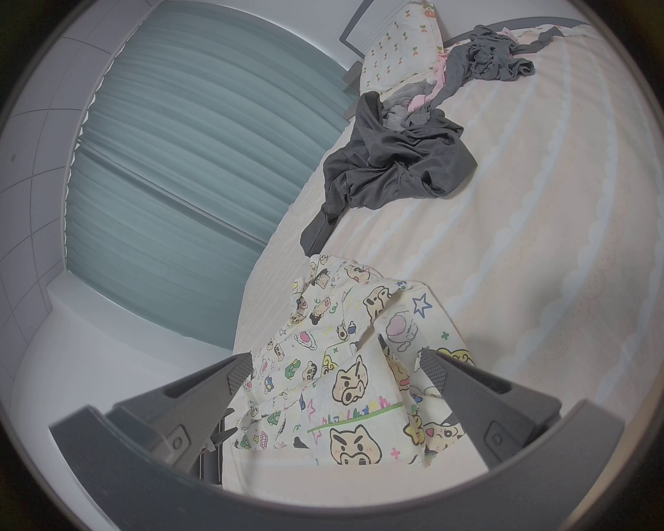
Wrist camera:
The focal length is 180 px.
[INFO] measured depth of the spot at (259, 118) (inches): 42
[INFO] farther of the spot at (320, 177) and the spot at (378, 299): spot at (320, 177)
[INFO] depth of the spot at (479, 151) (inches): 7
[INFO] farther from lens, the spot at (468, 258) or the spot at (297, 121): spot at (297, 121)
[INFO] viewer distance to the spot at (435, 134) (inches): 9
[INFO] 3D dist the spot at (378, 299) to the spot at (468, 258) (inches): 4
